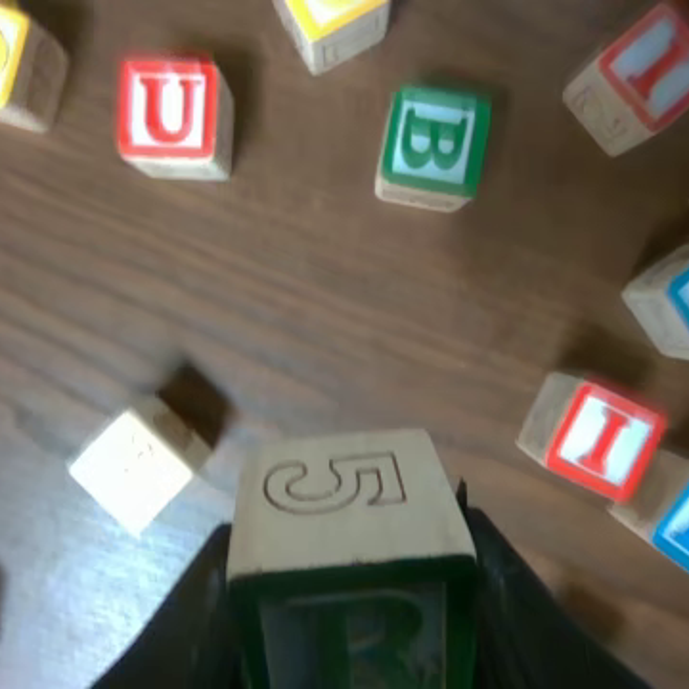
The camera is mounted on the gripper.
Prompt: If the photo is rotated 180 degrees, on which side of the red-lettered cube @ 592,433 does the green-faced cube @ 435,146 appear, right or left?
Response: right

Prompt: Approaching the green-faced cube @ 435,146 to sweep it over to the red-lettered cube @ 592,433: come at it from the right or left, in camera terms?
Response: left

